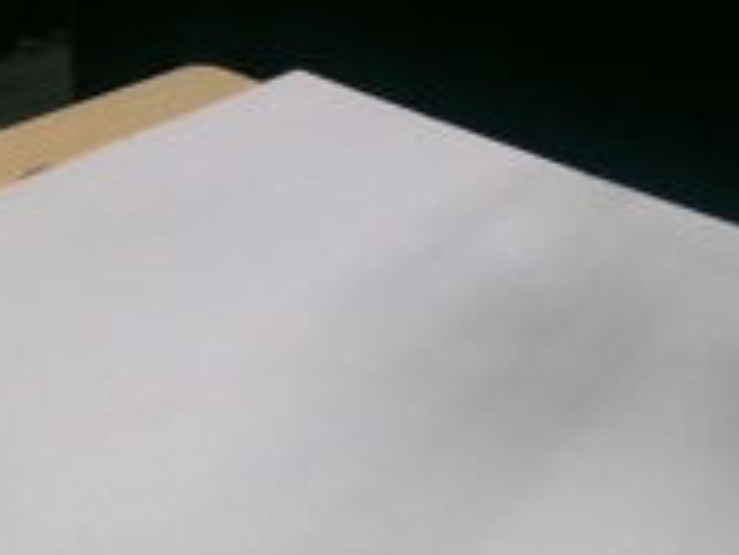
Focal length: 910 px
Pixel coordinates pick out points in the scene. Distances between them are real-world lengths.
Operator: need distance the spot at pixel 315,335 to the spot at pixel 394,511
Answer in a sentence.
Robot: The estimated distance from the spot at pixel 394,511 to the spot at pixel 315,335 is 0.113 metres.
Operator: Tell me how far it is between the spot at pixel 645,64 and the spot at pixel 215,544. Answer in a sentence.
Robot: Taking depth into account, the spot at pixel 645,64 and the spot at pixel 215,544 are 0.950 metres apart.
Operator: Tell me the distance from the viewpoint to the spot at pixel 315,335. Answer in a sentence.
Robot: Looking through the camera, the spot at pixel 315,335 is about 0.447 metres away.
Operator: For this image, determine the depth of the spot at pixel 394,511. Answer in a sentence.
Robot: Measured from the camera, the spot at pixel 394,511 is 0.361 metres away.
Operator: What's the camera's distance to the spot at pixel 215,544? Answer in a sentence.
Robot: In camera coordinates, the spot at pixel 215,544 has a depth of 0.330 metres.
